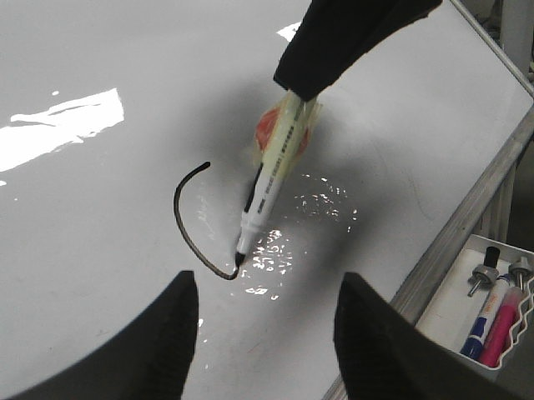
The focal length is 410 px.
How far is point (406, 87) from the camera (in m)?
0.405
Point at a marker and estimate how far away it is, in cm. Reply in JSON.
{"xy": [295, 110], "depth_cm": 21.6}
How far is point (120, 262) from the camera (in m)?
0.198
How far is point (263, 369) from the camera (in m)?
0.210
